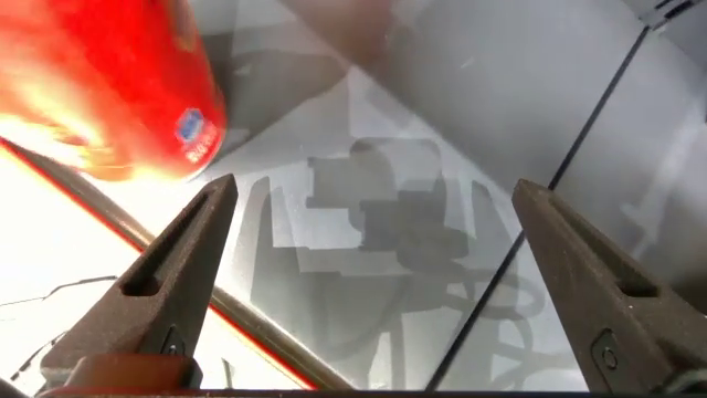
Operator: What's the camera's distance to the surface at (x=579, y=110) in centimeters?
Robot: 21.8
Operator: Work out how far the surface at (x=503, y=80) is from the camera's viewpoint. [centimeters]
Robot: 21.3
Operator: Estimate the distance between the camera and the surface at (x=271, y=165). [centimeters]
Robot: 17.5
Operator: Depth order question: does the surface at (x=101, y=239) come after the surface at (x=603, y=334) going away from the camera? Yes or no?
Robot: Yes.
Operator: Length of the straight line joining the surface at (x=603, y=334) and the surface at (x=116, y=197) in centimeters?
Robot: 18.0
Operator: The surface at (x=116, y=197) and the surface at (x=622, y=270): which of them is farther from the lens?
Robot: surface at (x=116, y=197)
